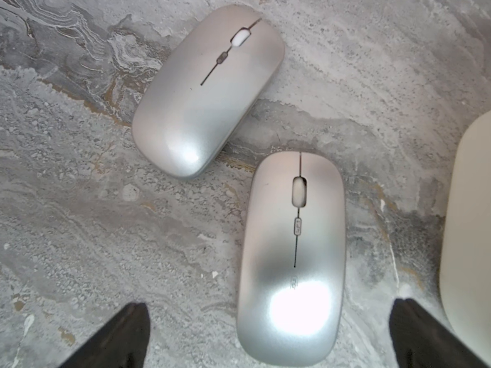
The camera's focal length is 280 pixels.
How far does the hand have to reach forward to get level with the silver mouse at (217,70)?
Around 10.0 cm.

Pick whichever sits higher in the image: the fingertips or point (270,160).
Point (270,160).

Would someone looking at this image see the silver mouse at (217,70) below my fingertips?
No.

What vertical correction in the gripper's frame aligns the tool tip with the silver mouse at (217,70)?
Up 5.4 cm.

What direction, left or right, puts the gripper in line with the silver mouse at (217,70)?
Left.

